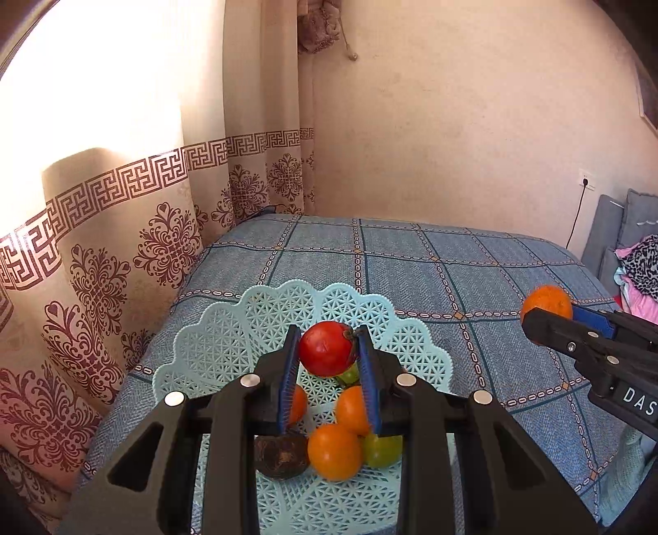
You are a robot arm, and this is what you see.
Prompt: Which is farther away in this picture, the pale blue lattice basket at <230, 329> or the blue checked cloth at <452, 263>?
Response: blue checked cloth

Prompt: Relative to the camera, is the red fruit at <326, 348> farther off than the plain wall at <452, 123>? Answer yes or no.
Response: no

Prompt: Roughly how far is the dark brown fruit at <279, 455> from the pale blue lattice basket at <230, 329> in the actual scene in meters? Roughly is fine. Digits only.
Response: 0.12

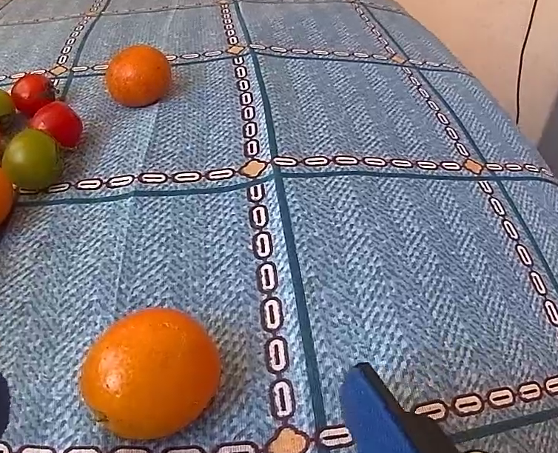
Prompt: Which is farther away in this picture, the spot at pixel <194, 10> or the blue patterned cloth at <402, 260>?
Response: spot at pixel <194, 10>

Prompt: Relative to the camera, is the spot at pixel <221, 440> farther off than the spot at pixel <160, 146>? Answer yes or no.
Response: no

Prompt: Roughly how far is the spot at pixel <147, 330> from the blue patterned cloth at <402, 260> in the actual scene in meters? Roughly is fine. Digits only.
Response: 0.11

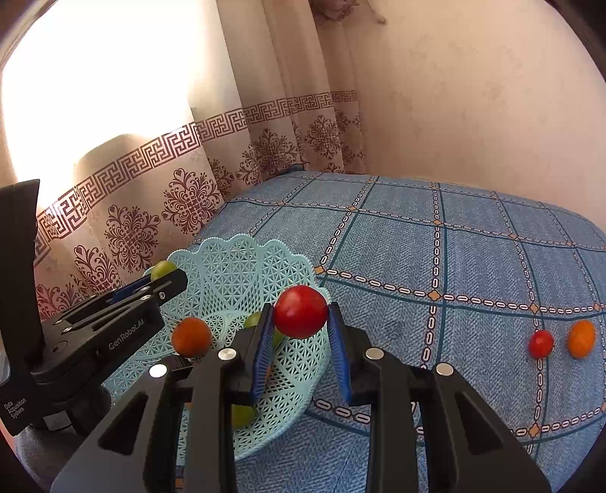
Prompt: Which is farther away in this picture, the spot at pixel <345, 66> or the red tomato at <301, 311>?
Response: spot at pixel <345, 66>

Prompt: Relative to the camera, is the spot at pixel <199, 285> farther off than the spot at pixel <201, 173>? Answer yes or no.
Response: no

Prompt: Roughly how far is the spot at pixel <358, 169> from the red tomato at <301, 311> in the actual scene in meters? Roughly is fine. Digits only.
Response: 1.03

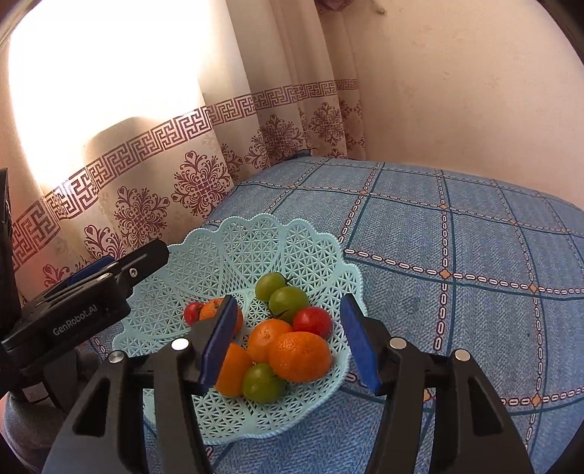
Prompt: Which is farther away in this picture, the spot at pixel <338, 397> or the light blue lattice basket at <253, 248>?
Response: light blue lattice basket at <253, 248>

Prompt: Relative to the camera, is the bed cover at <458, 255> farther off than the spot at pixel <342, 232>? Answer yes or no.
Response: no

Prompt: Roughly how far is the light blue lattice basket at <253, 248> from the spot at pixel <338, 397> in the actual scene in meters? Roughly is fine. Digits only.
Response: 0.17

